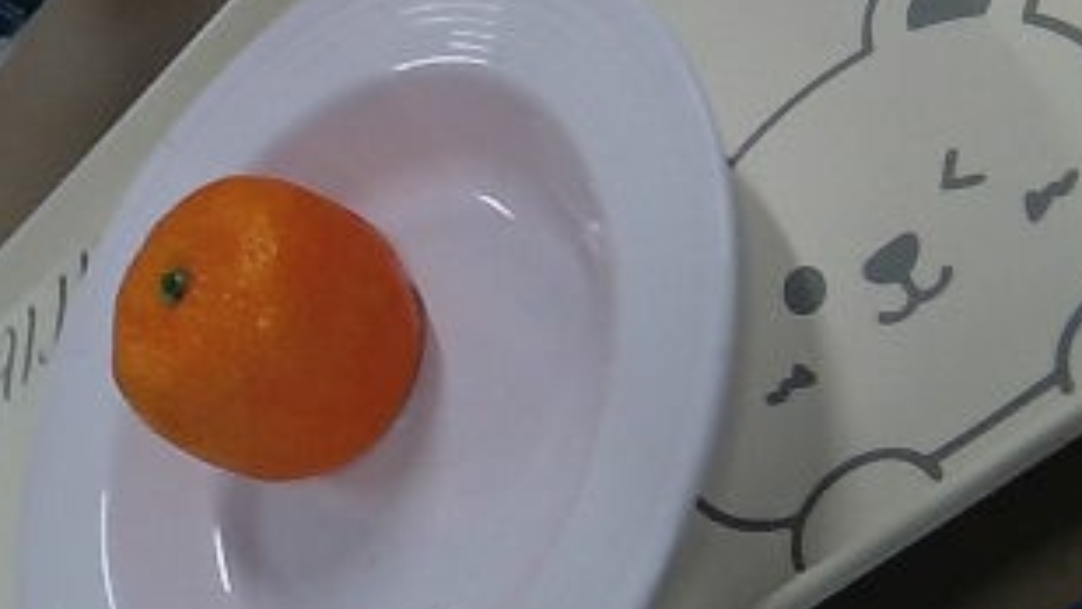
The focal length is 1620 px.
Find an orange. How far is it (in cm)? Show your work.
Pixel: (267, 306)
Edges: (130, 261), (403, 397)
Size in the image = sqrt((403 - 130)^2 + (397 - 261)^2) = 305 px
Actual size: about 7.3 cm
Depth = focal length * actual size / size in the image = 1620 * 7.3 / 305 = 38.8 cm
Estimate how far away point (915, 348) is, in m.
0.293
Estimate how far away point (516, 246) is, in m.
0.381
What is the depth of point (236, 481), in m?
0.429
